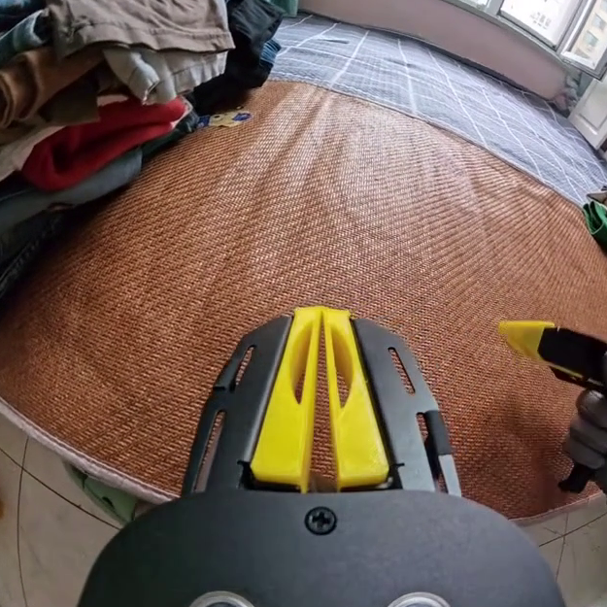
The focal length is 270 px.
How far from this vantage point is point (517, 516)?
0.528 metres

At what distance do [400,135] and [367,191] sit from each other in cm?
70.7

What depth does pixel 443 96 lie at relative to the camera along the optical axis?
2.091 meters

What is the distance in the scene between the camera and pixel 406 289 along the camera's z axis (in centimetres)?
81.9

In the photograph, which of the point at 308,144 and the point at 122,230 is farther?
the point at 308,144

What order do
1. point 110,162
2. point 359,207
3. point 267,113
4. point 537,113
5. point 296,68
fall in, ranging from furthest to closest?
point 537,113 → point 296,68 → point 267,113 → point 359,207 → point 110,162

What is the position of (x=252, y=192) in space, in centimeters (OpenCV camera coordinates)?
(-18.4, -39.4, 92.9)

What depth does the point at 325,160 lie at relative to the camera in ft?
3.634

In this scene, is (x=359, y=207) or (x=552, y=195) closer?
(x=359, y=207)

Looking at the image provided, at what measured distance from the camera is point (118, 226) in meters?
0.758

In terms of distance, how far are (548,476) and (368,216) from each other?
115.2 centimetres

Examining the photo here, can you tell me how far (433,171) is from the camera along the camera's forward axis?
1.236m

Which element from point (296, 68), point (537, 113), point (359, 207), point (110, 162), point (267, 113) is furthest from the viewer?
point (537, 113)

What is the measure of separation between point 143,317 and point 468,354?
94.1 centimetres

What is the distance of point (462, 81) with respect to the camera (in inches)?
109.62

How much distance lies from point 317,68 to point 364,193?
172.5 cm

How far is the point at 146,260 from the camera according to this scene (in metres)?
0.722

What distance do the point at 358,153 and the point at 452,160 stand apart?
65.8cm

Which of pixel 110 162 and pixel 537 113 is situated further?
pixel 537 113

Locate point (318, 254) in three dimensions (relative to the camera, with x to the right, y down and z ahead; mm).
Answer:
(45, -150, 839)

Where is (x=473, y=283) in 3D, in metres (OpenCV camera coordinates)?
(0.629, -0.080, 0.894)

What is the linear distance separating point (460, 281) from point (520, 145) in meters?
2.418

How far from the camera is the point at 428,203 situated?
3.533ft
